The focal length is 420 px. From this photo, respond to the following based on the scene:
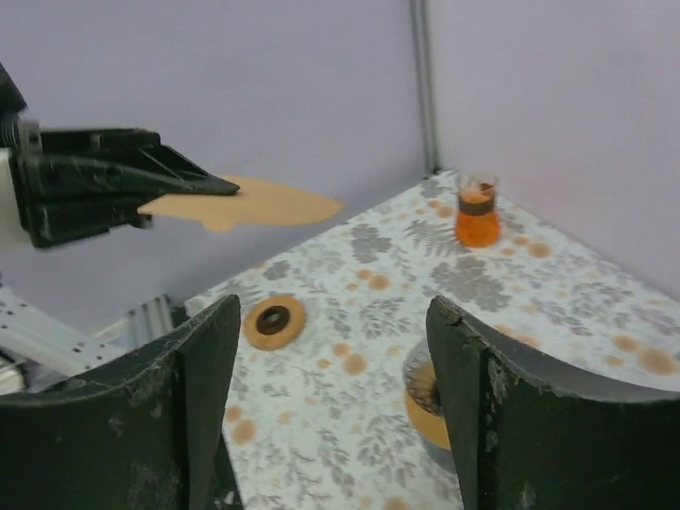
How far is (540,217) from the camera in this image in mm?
834

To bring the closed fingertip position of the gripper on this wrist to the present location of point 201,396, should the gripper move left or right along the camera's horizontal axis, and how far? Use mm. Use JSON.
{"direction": "left", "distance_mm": 32}

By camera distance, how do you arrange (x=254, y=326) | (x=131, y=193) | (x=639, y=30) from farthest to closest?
(x=254, y=326), (x=639, y=30), (x=131, y=193)

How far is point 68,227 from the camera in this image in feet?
0.862

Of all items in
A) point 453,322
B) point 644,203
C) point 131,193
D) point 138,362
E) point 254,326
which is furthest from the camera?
point 254,326

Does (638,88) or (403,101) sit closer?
(638,88)

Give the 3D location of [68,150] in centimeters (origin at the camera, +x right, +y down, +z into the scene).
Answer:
(-17.7, -7.0, 27.1)

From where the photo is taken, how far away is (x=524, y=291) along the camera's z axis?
0.714m

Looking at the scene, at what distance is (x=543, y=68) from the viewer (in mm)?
661

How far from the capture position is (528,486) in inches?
2.85

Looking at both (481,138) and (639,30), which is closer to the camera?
(639,30)

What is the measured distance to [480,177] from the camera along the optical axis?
2.602ft

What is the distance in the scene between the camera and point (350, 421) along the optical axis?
61.8 cm

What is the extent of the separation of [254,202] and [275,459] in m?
0.459

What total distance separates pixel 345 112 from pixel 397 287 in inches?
15.60

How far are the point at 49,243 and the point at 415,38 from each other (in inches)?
32.57

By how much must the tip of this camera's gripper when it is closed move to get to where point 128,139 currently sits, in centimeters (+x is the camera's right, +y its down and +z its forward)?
(-14.9, -10.1, 14.7)

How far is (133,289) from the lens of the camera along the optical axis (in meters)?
0.885

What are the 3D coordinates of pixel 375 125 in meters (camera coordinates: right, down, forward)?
(0.085, -0.297, 0.946)

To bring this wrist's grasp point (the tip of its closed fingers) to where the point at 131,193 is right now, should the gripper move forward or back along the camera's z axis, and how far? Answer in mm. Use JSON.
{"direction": "forward", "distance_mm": 129}

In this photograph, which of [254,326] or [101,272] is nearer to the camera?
[254,326]

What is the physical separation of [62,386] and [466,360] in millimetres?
86

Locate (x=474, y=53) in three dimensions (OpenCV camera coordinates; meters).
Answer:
(0.257, -0.382, 0.778)

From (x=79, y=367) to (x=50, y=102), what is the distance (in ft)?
1.368

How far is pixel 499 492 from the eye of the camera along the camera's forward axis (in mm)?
83

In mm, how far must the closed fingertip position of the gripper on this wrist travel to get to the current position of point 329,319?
628

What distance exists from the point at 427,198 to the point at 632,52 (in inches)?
18.91
